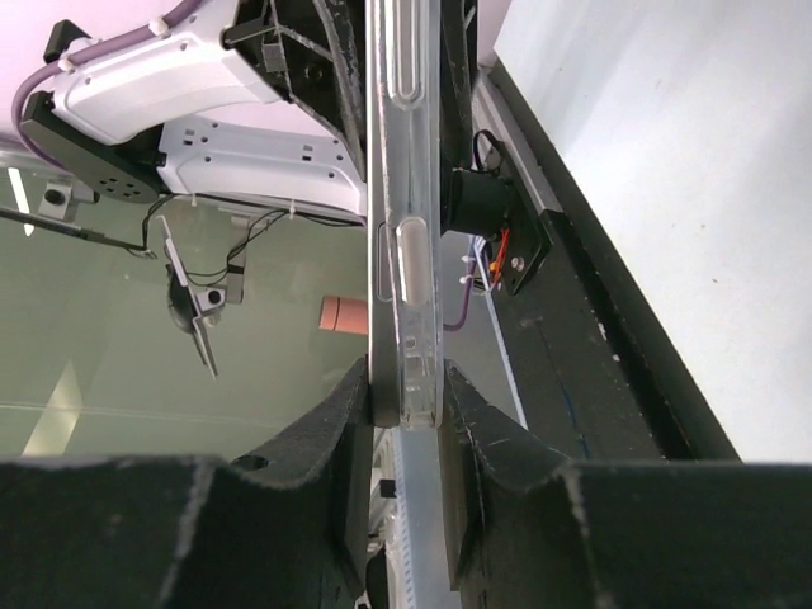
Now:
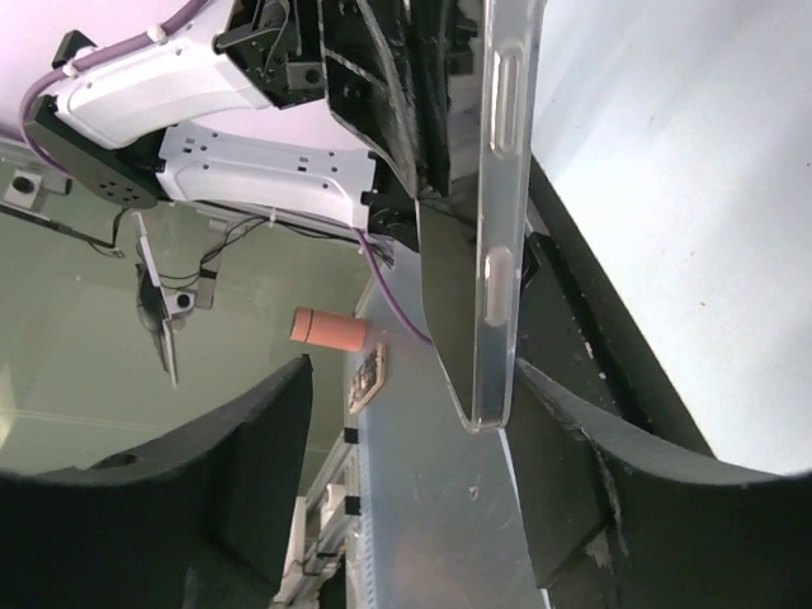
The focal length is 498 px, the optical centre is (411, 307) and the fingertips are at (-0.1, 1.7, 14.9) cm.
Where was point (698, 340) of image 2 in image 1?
[711, 319]
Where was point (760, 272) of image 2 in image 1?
[773, 244]
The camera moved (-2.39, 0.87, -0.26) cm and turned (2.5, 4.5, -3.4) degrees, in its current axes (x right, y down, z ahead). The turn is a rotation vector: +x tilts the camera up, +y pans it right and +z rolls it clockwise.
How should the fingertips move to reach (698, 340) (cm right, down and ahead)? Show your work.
Same point in image 1: (711, 319)
Lens distortion: small
With the camera's turn undone = (711, 319) rotated by (-2.5, -4.5, 3.4) degrees = (659, 356)
Shift in x = 659 - 698 = -39 px
Pixels from centre = 659 - 411 = 248 px
Depth = (focal length × move right - pixels from centre × move ahead) / shift = (498 × (-2.39) - 248 × (-0.26)) / (-39) = (-1190.22 - (-64.48)) / (-39) = -1125.74 / (-39) = 28.9 cm
Right of the camera ≈ 16.8 cm
Down from the camera ≈ 1.9 cm
From the fingertips = (right, down, depth) - fingertips = (16.8, 1.9, 28.9) - (-0.1, 1.7, 14.9) = (16.9, 0.2, 14.0) cm
Between the fingers? no
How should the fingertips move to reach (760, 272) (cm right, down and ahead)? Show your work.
Same point in image 1: (773, 244)
Lens distortion: small
With the camera's turn undone = (773, 244) rotated by (-2.5, -4.5, 3.4) degrees = (717, 288)
Shift in x = 717 - 760 = -43 px
Pixels from centre = 717 - 411 = 306 px
Depth = (focal length × move right - pixels from centre × move ahead) / shift = (498 × (-2.39) - 306 × (-0.26)) / (-43) = (-1190.22 - (-79.56)) / (-43) = -1110.66 / (-43) = 25.8 cm
Right of the camera ≈ 18.4 cm
Down from the camera ≈ -1.9 cm
From the fingertips = (right, down, depth) - fingertips = (18.4, -1.9, 25.8) - (-0.1, 1.7, 14.9) = (18.5, -3.6, 10.9) cm
Between the fingers? no
